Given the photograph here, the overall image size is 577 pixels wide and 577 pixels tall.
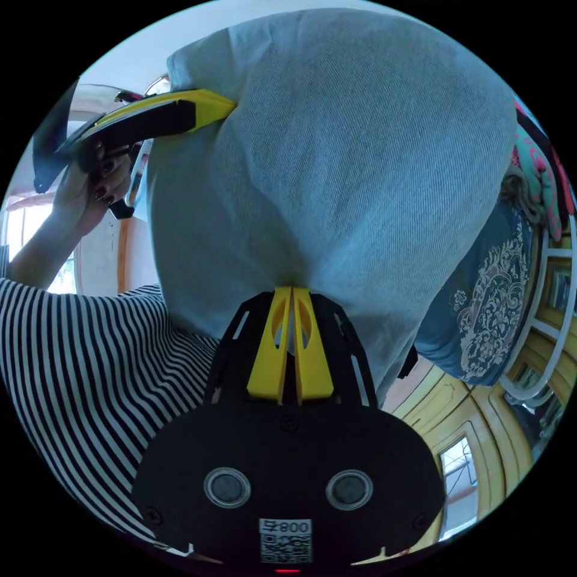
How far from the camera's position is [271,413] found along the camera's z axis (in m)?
0.046

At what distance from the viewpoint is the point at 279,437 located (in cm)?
4.0

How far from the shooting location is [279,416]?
0.149 feet
